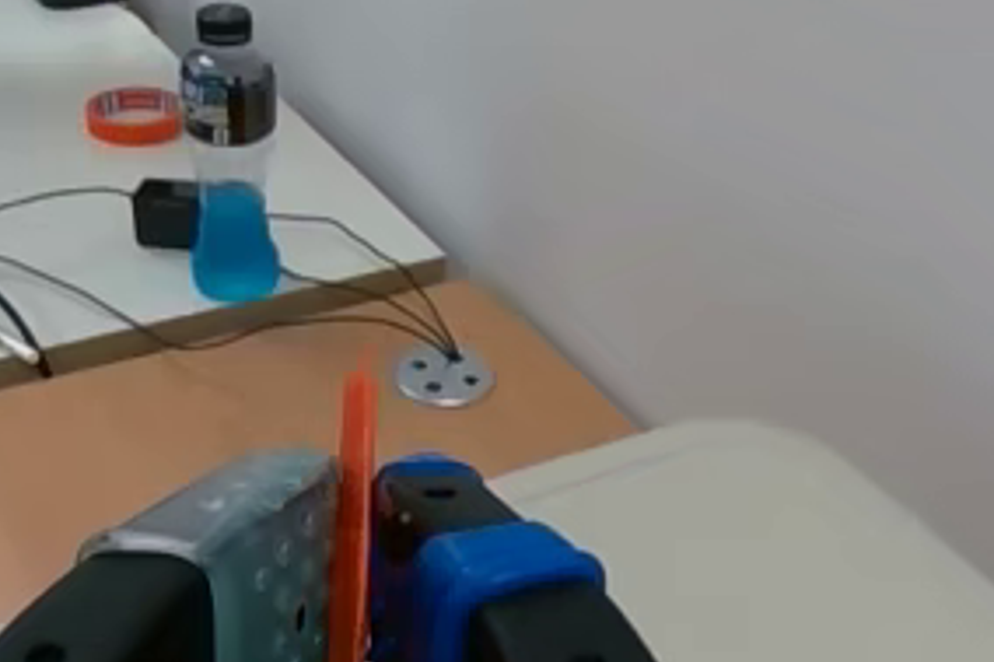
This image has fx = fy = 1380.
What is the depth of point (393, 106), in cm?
118.1
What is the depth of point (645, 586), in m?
0.548
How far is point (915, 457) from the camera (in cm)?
76.8
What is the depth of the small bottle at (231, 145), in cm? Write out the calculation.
Real size ≈ 22.1 cm
Edges: (231, 5), (231, 299)
Apparent size = 299 - 5 = 294 px
Distance from the camera = focal length * real size / apparent size = 1380 * 22.1 / 294 = 103.7 cm
